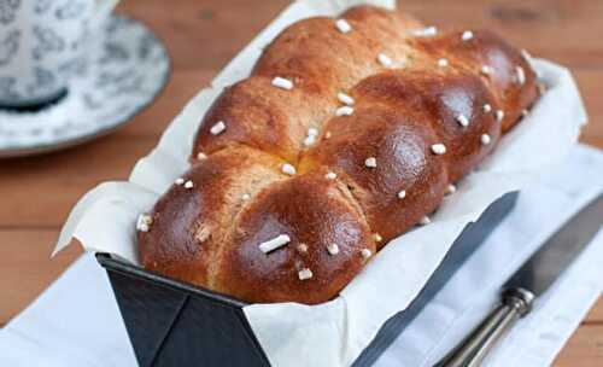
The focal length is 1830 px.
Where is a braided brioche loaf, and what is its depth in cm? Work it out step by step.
Location: (331, 155)
Endpoints: (146, 267), (504, 42)
Size in the image = √((504 - 146)² + (267 - 42)²) = 423 px
Physical size ≈ 21.0 cm
Distance = focal length × physical size / size in the image = 1830 × 21.0 / 423 = 90.9 cm
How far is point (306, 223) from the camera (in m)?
0.85
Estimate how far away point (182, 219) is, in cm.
86.6
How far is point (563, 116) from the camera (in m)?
1.01
